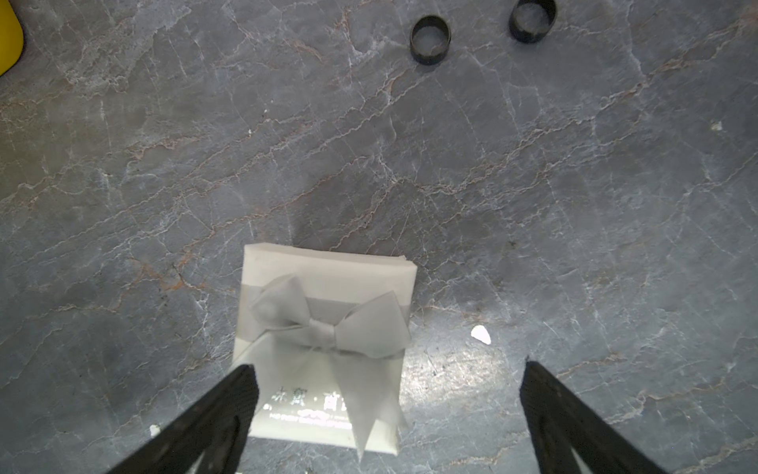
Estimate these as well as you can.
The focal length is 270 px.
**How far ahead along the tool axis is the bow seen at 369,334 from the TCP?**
approximately 16 millimetres

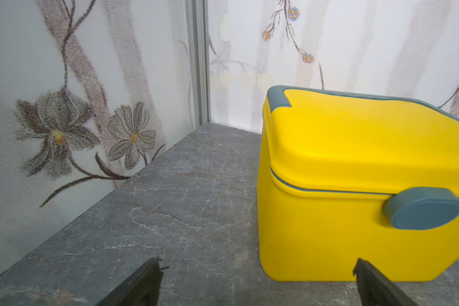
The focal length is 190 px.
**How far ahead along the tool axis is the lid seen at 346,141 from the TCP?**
approximately 60 millimetres

